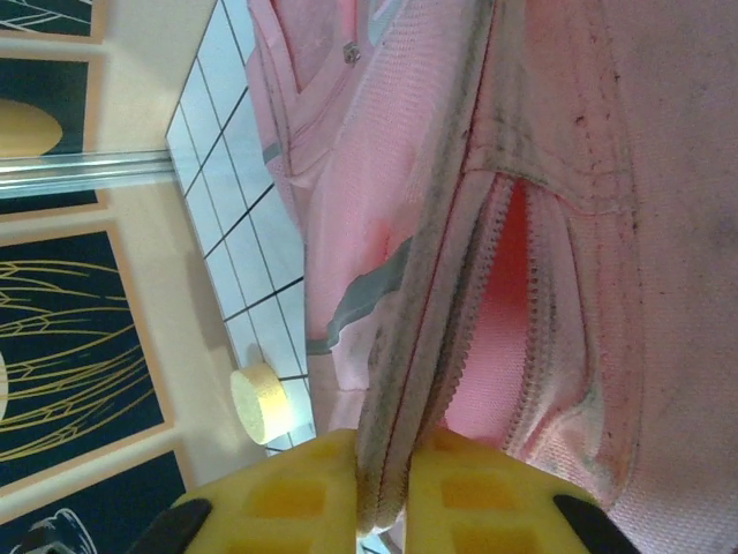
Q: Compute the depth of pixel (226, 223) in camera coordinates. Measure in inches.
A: Around 23.1 in
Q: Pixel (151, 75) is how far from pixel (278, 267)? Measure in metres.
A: Around 0.290 m
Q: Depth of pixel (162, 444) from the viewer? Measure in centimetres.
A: Around 67.6 cm
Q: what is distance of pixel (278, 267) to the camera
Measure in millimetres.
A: Around 502 mm
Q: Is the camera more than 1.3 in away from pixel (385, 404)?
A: Yes
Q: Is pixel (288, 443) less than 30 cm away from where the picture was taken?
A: No
